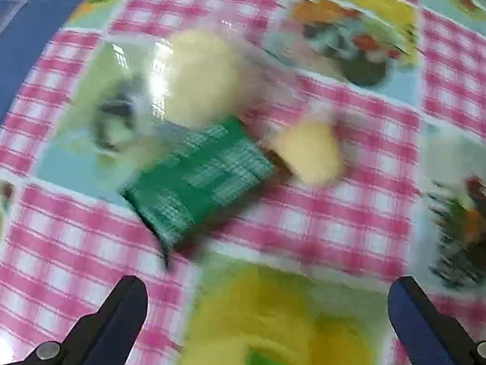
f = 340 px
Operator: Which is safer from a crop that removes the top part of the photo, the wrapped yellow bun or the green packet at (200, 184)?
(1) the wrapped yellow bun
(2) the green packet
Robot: 2
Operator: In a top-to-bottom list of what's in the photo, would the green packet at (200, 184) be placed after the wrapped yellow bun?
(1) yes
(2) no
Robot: 1
